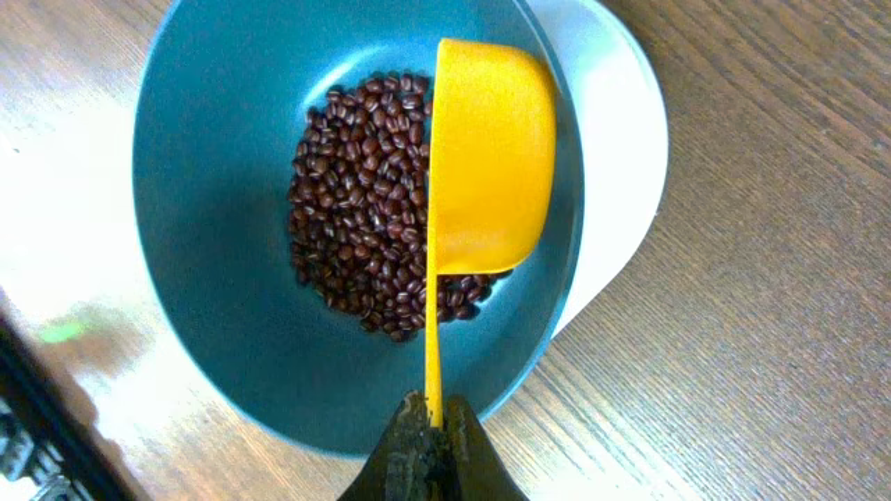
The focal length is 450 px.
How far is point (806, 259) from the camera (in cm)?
17.9
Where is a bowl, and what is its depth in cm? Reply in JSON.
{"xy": [248, 60], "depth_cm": 17.8}
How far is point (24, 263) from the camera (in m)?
0.386
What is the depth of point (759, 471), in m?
0.196
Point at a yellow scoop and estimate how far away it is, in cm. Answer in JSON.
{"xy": [493, 139], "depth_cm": 10.7}
